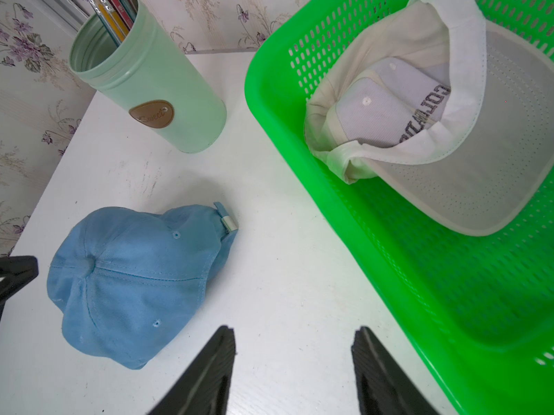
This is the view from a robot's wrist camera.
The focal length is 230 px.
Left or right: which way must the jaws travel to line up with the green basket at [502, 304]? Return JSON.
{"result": "right"}

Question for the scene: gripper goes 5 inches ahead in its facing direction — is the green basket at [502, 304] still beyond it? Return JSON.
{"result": false}

